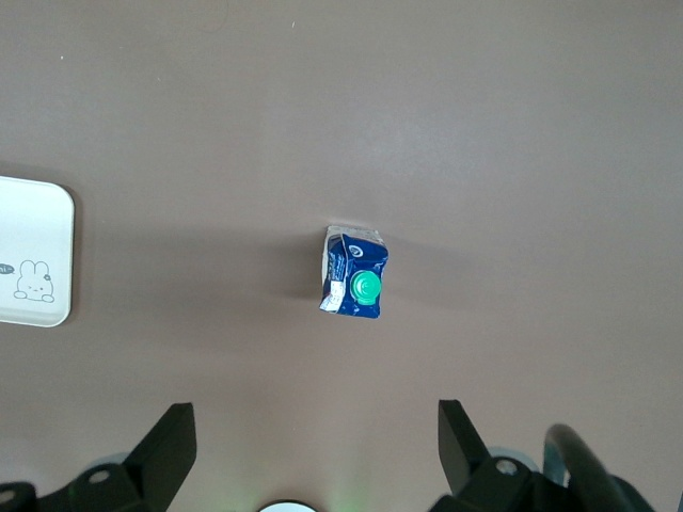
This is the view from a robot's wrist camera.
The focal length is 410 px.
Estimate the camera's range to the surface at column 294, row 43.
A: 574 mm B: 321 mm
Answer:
A
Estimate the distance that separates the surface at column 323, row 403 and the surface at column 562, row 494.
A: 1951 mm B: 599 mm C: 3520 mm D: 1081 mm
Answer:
B
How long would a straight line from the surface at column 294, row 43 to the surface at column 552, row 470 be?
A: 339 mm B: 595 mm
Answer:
B
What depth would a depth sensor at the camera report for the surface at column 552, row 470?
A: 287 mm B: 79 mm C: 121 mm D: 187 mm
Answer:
C
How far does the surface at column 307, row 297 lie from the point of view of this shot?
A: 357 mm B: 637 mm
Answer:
B
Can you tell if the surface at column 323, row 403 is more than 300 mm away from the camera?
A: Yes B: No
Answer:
A
